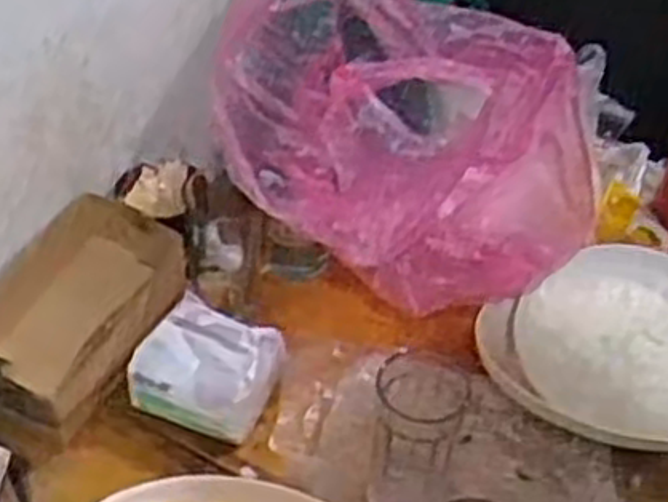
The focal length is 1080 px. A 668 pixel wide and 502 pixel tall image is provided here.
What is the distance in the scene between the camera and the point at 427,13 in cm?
87.8

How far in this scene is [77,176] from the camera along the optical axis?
0.920 meters

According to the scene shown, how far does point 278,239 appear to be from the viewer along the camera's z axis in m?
1.000

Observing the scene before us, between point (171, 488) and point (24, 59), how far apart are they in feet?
1.101

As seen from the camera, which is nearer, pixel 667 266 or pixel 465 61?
pixel 465 61

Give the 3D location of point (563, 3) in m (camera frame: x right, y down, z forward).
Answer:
(0.241, -0.260, 1.140)

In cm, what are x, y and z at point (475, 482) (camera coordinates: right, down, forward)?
(11.2, 18.3, 85.8)

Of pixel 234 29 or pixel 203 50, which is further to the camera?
pixel 203 50

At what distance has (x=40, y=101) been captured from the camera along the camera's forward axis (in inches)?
33.02

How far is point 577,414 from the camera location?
87.4 centimetres

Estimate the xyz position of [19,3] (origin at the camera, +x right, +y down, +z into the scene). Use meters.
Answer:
(-0.221, -0.174, 0.756)

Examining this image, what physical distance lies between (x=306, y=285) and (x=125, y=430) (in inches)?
8.56

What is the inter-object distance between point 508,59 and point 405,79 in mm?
96

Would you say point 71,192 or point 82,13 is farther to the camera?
point 71,192

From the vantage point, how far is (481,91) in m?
0.870

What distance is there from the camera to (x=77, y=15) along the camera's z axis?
0.818 meters

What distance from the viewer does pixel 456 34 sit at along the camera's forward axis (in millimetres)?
875

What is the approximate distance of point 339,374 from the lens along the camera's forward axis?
0.914m

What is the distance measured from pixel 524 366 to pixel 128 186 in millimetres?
377

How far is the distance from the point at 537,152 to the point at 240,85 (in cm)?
24.9

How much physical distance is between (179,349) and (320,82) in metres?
0.241
